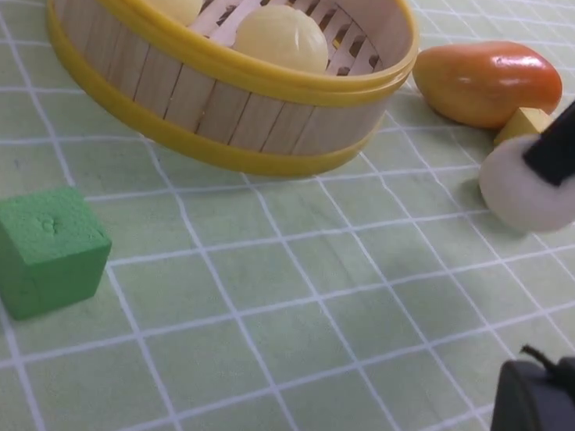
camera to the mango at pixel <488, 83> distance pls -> 51.4 centimeters
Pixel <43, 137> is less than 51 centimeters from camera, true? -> Yep
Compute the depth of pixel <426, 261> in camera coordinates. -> 43.0 centimeters
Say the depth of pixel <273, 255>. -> 37.6 centimeters
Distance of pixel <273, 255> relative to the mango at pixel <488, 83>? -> 23.5 centimeters
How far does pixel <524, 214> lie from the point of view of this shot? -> 38.5 centimeters
